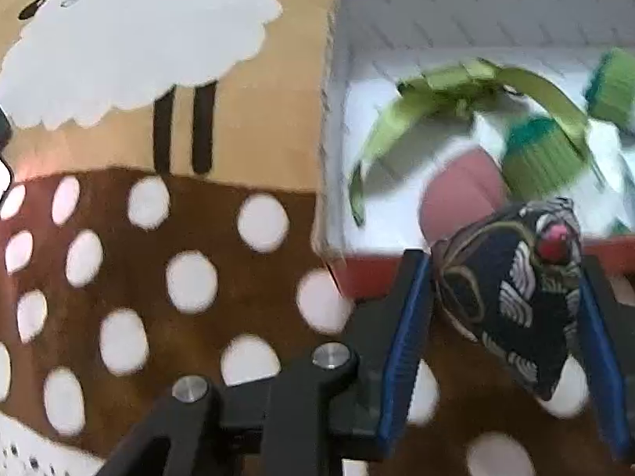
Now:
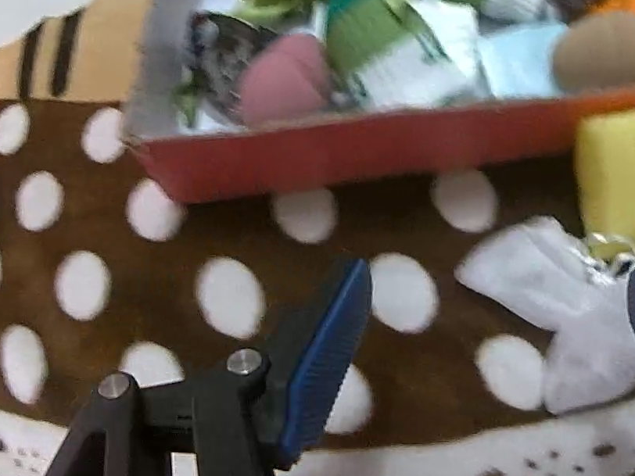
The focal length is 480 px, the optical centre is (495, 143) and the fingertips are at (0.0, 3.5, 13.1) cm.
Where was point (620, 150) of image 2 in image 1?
out of view
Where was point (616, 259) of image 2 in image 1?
out of view
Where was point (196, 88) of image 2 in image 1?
[361, 186]
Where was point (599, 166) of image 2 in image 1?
out of view
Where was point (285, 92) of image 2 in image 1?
[469, 210]
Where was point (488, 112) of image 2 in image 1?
out of view
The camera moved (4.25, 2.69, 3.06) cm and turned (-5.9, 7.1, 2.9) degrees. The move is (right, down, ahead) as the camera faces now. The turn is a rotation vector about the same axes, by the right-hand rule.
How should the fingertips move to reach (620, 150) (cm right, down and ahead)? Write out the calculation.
Match in image 1: out of view, so can't triangulate
Depth by eye ≈ 16.8 cm
Right of the camera = (x − centre x) × depth / focal length = (620 − 495) × 16.8 / 480 = 4.4 cm
Down from the camera = (y − centre y) × depth / focal length = (150 − 143) × 16.8 / 480 = 0.2 cm
From the fingertips = (right, down, depth) − fingertips = (4.4, 0.2, 16.8) − (0.0, 3.5, 13.1) = (4.4, -3.3, 3.7) cm
If I closed now, would that point be between the fingertips? no
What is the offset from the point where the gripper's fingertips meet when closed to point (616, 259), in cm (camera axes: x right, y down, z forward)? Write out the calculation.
Match in image 1: out of view, so can't triangulate
Depth by eye ≈ 17.1 cm
Right of the camera ≈ 4.5 cm
Down from the camera ≈ 4.3 cm
From the fingertips = (right, down, depth) − fingertips = (4.5, 4.3, 17.1) − (0.0, 3.5, 13.1) = (4.5, 0.8, 4.0) cm
If I closed now, would that point be between the fingertips? no
